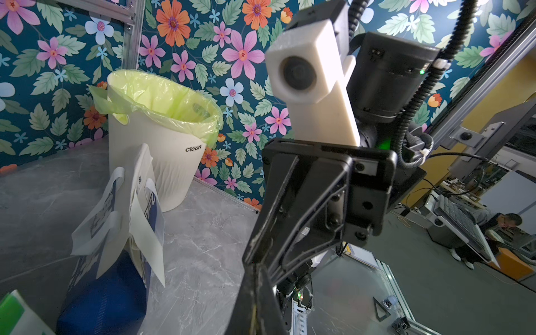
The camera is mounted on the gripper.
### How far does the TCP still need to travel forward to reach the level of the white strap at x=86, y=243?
14cm

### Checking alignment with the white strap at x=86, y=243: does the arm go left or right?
left

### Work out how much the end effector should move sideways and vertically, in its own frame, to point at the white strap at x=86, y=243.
left 26cm, then down 13cm

